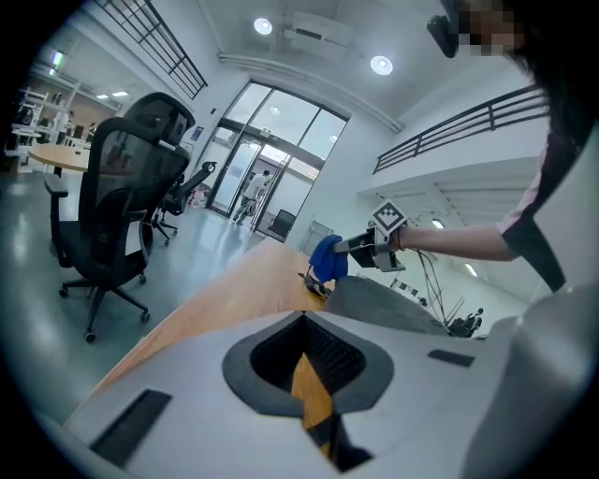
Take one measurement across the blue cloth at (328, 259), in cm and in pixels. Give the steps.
Physical size ≈ 11.4 cm
Endpoints: (322, 239), (334, 278)
Size in the image = √((334 − 322)² + (278 − 239)²) = 41 px
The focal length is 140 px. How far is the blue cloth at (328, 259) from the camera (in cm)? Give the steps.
Distance = focal length × physical size / size in the image = 140 × 11.4 / 41 = 38.9 cm
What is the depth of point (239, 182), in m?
3.78
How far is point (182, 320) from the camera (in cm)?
15.5
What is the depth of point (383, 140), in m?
3.50
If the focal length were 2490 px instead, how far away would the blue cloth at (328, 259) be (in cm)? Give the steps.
Distance = focal length × physical size / size in the image = 2490 × 11.4 / 41 = 692.3 cm
